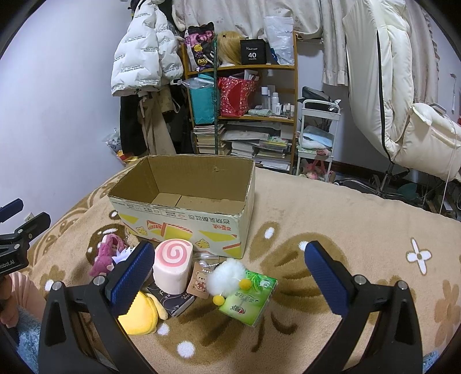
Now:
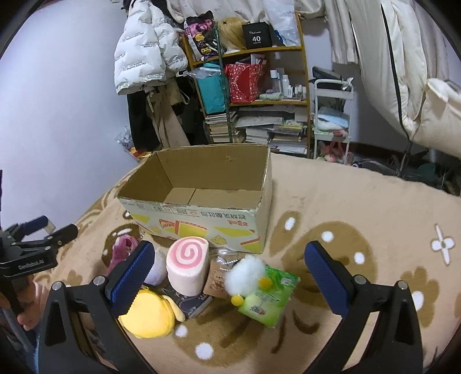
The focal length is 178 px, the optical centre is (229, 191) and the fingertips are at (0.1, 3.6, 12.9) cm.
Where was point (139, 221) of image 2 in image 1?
[127, 221]
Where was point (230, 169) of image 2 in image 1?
[216, 179]
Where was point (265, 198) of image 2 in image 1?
[247, 207]
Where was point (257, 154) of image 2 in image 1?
[243, 166]
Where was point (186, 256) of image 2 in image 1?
[172, 256]
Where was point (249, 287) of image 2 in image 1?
[230, 288]
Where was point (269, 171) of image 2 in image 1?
[252, 182]
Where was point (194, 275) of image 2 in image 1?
[179, 273]
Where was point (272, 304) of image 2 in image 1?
[252, 304]
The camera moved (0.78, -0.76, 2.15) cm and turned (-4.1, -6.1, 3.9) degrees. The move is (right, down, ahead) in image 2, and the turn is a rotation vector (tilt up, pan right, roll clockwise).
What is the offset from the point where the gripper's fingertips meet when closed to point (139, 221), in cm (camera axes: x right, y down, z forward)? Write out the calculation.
Same point in image 1: (127, 221)
Lens distortion: too large to triangulate
Depth by eye ~ 30.3 cm
Right of the camera ~ -17.1 cm
Down from the camera ~ 5.8 cm
From the fingertips = (right, down, depth) - fingertips = (-17.1, 5.8, 30.3) - (0.1, 3.6, 12.9) = (-17.2, 2.2, 17.4) cm
If I closed now, would that point be between the fingertips? no
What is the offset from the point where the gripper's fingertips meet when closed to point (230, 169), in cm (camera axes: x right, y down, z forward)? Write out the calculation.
Same point in image 1: (216, 179)
Lens distortion: small
Corrected for the turn = (216, 179) rotated by (4.1, 6.1, -3.9) degrees = (234, 166)
Shift in x = 234 - 230 = 4 px, too small to triangulate
Depth by eye ~ 34.3 cm
Right of the camera = (x - centre x) * depth / focal length = (230 - 229) * 34.3 / 178 = 0.2 cm
Down from the camera = (y - centre y) * depth / focal length = (169 - 191) * 34.3 / 178 = -4.2 cm
From the fingertips = (right, down, depth) - fingertips = (0.2, -4.2, 34.3) - (0.1, 3.6, 12.9) = (0.1, -7.8, 21.4) cm
If I closed now, would that point be between the fingertips? no
